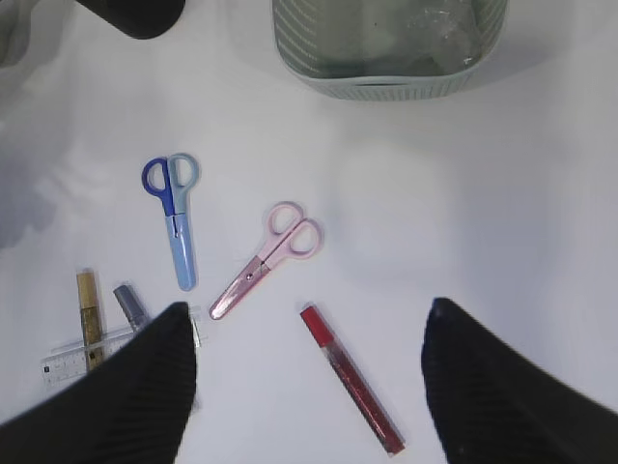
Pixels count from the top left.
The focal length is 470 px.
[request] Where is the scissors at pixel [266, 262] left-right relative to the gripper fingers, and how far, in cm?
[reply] That's 3cm left.
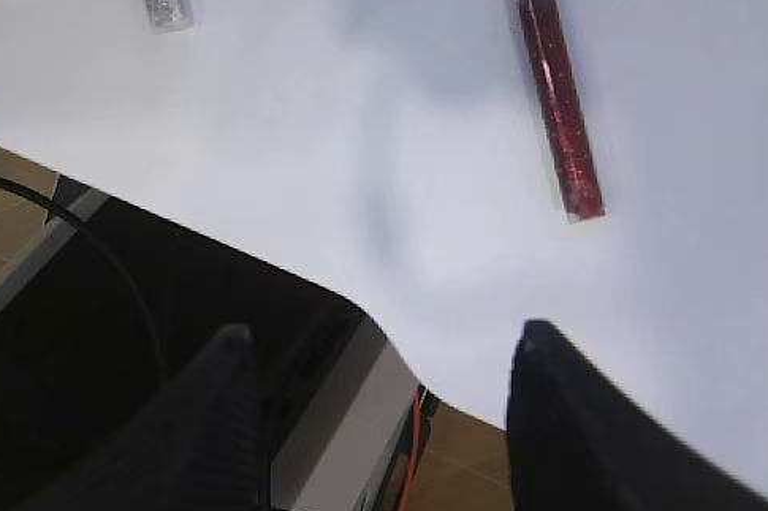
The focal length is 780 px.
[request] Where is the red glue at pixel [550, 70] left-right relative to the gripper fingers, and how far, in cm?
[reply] That's 7cm right.
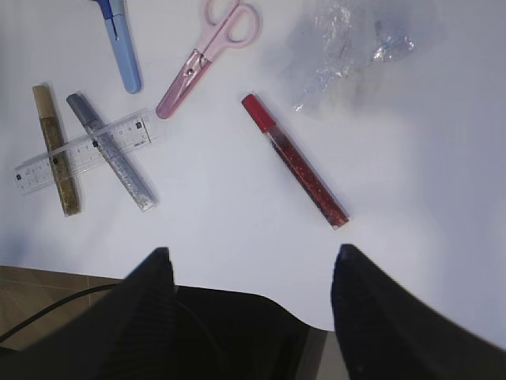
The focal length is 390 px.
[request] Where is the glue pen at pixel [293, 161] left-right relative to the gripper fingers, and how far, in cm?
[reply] That's 4cm right.
